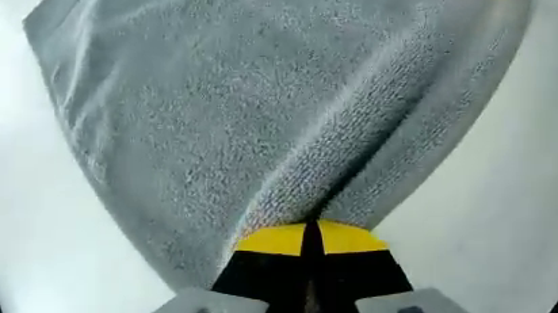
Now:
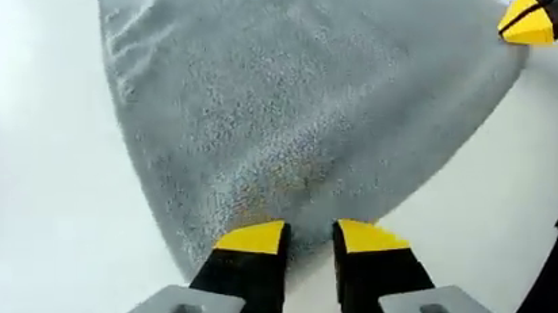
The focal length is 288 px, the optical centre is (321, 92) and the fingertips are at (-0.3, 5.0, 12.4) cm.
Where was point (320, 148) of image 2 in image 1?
[317, 179]
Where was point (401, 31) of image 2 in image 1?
out of view
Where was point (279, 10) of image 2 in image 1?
[230, 0]
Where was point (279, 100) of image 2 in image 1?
[267, 134]
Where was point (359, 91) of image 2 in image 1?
[355, 88]
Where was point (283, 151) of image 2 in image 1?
[274, 195]
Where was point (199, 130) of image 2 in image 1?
[192, 199]
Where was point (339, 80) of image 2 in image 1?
[330, 82]
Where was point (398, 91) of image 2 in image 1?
[398, 72]
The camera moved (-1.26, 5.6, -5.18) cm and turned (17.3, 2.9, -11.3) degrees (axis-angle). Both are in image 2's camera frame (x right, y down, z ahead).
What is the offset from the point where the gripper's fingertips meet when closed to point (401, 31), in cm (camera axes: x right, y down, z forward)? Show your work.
In image 1: out of view, so can't triangulate
Estimated depth ≈ 21.6 cm
Right of the camera ≈ 6.3 cm
Down from the camera ≈ -4.7 cm
Offset = (right, down, depth) - fingertips = (6.3, -4.7, 21.6) - (-0.3, 5.0, 12.4) = (6.6, -9.7, 9.2) cm
Would the fingertips close on that exact spot? no
